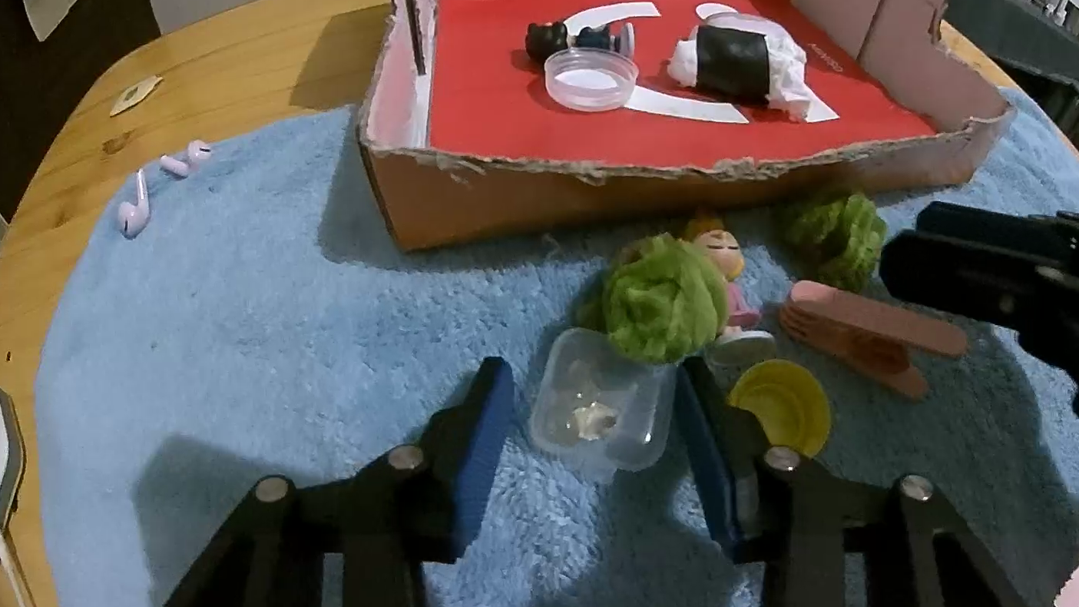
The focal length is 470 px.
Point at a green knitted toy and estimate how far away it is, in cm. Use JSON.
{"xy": [662, 300], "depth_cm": 10.6}
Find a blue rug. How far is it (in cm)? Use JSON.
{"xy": [266, 332], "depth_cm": 12.5}
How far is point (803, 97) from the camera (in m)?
0.193
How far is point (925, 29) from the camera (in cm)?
20.3
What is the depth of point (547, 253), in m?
0.150
